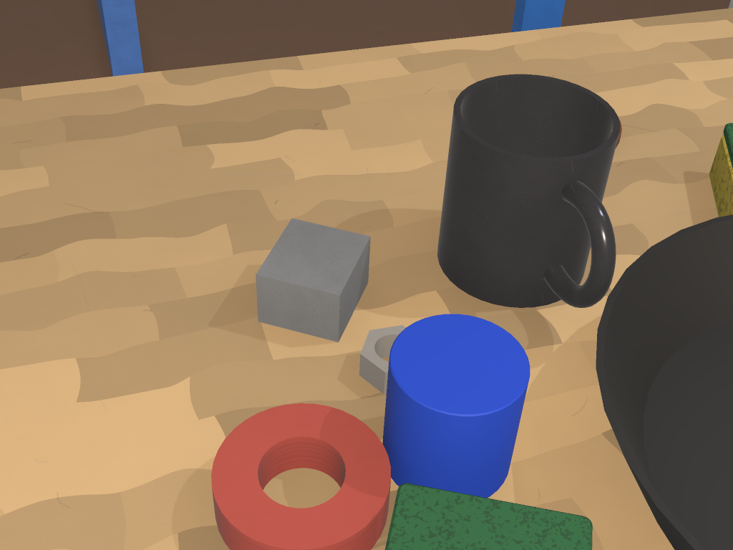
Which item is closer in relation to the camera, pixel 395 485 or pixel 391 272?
pixel 395 485

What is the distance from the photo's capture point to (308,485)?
36.0cm

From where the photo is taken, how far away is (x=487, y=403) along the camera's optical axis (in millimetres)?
324

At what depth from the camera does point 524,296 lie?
1.431 feet

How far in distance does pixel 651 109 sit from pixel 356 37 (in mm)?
2028

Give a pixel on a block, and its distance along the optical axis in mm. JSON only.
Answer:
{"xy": [313, 279], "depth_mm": 407}

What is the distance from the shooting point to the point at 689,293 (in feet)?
1.377

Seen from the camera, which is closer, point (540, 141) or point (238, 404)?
point (238, 404)

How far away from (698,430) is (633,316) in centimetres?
5.3

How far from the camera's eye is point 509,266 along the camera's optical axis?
0.425 metres

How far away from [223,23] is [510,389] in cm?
238.4

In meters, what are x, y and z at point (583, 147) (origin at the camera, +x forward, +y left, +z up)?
(0.446, -0.103, 0.060)

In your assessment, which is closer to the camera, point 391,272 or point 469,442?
point 469,442

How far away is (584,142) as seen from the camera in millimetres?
444

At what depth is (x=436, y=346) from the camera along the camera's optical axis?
34.4cm

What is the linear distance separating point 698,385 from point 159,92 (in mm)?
359

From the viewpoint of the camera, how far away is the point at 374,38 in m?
2.529

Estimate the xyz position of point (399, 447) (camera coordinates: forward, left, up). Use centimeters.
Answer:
(34.7, -1.2, -6.4)
